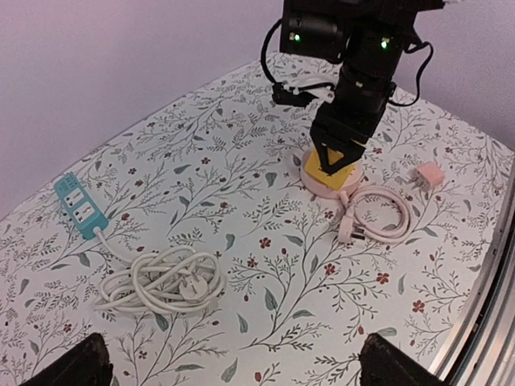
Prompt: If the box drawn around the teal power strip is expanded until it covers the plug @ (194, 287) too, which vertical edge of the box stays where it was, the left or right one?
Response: Left.

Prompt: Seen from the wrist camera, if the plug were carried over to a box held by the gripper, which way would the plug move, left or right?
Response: Right.

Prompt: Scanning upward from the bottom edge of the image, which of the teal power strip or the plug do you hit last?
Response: The teal power strip.

